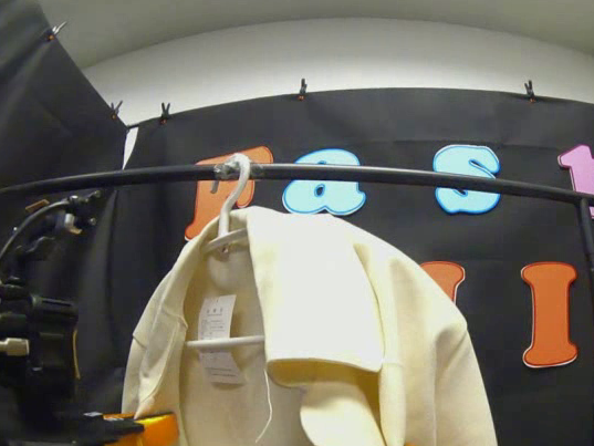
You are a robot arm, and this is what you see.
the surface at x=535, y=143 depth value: 0.95 meters.
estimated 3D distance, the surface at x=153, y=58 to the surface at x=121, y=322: 2.05 meters.
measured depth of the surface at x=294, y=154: 1.11 meters.
